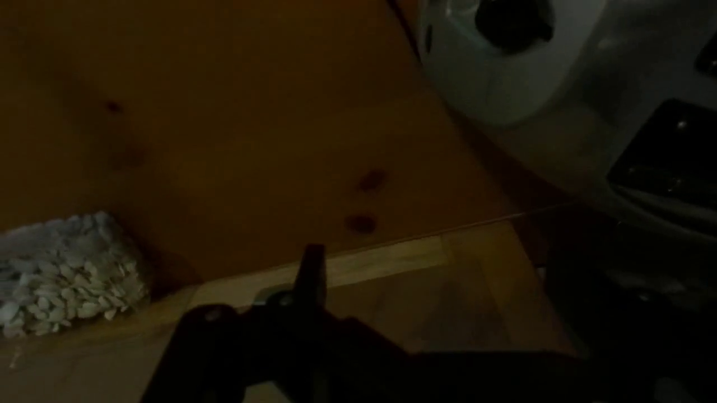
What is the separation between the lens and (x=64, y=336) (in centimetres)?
43.8

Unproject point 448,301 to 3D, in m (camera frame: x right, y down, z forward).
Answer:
(0.078, 0.087, 0.366)

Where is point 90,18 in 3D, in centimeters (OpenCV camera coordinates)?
(-18.8, -12.9, 28.6)

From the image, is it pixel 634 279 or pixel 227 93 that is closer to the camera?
pixel 227 93

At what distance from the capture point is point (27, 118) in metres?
0.327

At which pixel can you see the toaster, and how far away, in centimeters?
(582, 123), 16.3 centimeters

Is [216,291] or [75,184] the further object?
[216,291]

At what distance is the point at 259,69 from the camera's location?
312 millimetres

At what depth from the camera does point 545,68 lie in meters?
0.156

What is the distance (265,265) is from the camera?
17.25 inches

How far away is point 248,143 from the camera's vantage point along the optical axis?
0.349m

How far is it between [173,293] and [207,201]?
0.133 m

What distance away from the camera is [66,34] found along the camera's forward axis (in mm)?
291

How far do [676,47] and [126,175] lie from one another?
386 mm

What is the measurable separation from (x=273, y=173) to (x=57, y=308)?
0.255 meters

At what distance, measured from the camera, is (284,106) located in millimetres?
331

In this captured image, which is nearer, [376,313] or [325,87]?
[325,87]

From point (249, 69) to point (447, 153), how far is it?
0.180 metres
